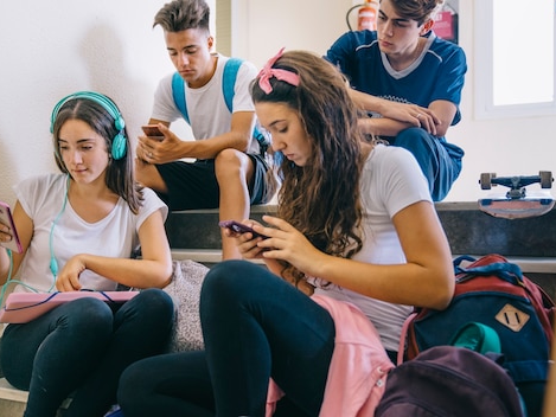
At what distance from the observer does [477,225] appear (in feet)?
5.23

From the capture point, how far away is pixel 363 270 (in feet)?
3.29

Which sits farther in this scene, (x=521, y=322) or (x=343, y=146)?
(x=343, y=146)

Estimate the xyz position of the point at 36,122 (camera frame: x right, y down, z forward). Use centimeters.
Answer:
(-74, -26, 167)

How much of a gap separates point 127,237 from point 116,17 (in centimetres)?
96

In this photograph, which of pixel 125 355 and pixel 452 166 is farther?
pixel 452 166

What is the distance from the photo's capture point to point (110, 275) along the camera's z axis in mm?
1406

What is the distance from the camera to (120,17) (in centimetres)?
207

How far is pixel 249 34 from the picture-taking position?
4.15 metres

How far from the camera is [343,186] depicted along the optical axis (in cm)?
113

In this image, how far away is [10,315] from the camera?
4.06 feet

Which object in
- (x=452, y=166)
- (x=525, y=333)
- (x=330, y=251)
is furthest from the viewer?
(x=452, y=166)

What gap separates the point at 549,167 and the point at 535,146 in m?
0.17

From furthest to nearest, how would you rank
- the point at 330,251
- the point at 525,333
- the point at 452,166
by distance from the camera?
the point at 452,166, the point at 330,251, the point at 525,333

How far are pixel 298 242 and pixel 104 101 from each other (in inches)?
31.3

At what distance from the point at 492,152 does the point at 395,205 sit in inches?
123

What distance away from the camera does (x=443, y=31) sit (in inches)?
150

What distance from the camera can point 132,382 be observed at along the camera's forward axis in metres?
1.09

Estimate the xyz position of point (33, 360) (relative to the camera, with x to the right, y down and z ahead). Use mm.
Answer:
(-536, 334, 1201)

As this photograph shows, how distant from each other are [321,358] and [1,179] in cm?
111

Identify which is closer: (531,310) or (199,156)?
(531,310)

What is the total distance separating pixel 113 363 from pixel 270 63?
2.42 ft

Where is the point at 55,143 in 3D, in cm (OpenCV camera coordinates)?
(-61, -18, 149)
